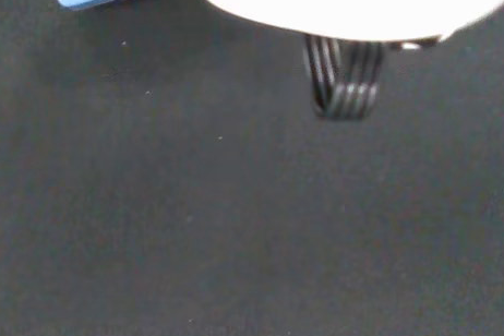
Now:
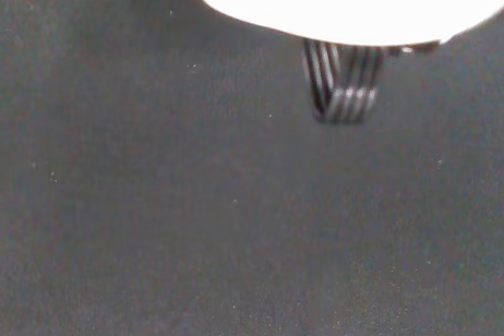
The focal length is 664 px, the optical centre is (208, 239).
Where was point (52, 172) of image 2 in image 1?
[15, 196]
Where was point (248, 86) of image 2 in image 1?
[199, 110]
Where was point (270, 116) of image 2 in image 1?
[221, 138]
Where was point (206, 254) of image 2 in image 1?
[163, 271]
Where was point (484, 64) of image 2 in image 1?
[421, 86]
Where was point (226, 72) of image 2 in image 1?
[178, 97]
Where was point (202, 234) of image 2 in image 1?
[159, 251]
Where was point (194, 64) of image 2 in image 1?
[148, 90]
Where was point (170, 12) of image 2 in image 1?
[125, 41]
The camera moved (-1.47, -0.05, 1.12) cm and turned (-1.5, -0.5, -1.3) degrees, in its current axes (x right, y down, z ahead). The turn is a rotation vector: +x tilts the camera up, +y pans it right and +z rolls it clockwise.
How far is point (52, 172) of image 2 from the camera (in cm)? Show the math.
Same point in image 1: (15, 196)
Lens distortion: small
Corrected for the turn = (15, 196) rotated by (1.5, 0.5, 1.3) degrees = (22, 174)
Disparity in x = 22 - 52 = -30 px
Pixels from centre = 22 - 208 = -186 px
Depth = (focal length × move right - pixels from centre × move ahead) / disparity = (664 × (-1.47) - (-186) × 1.12) / (-30) = (-976.08 - (-208.32)) / (-30) = -767.76 / (-30) = 25.6 cm
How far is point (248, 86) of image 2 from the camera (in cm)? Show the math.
Same point in image 1: (199, 110)
Lens distortion: small
Corrected for the turn = (199, 110) rotated by (1.5, 0.5, 1.3) degrees = (208, 92)
Disparity in x = 208 - 248 = -40 px
Pixels from centre = 208 - 208 = 0 px
Depth = (focal length × move right - pixels from centre × move ahead) / disparity = (664 × (-1.47) - 0 × 1.12) / (-40) = (-976.08 - 0) / (-40) = -976.08 / (-40) = 24.4 cm
